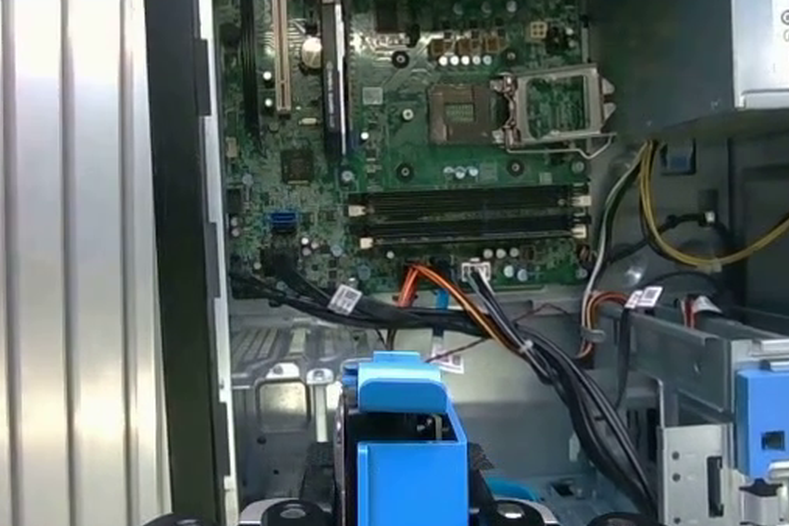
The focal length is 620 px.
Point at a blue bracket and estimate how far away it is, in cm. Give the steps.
Position in the image: (411, 481)
Edges: (357, 473), (467, 471)
Apparent size = √((467 - 357)² + (473 - 471)²) = 110 px
Actual size ≈ 2.1 cm
Depth = focal length · actual size / apparent size = 620 · 2.1 / 110 = 11.8 cm
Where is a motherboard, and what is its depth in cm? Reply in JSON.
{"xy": [411, 89], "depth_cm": 41.9}
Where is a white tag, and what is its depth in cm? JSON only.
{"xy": [346, 296], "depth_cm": 34.4}
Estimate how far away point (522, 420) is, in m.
0.444
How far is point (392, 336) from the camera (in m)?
0.369
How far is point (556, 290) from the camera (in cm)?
43.5
